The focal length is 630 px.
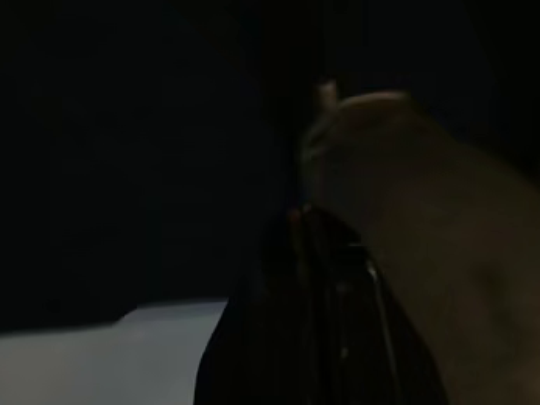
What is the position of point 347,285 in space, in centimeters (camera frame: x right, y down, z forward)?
(1.0, 1.1, 8.4)

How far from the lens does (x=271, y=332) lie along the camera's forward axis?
8.0 centimetres

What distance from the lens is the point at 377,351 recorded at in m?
0.077

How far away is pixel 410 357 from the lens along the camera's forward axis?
0.078 m

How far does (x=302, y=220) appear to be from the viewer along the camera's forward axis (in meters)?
0.097

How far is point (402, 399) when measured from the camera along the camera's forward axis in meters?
0.074

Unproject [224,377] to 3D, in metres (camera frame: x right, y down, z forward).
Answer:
(-0.006, 0.021, 0.077)

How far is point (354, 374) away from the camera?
7.5 cm

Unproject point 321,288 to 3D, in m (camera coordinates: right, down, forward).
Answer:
(0.007, 0.011, 0.084)

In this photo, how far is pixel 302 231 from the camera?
0.309ft

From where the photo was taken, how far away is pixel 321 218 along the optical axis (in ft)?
0.321

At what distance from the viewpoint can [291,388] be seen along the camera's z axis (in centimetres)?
7.4
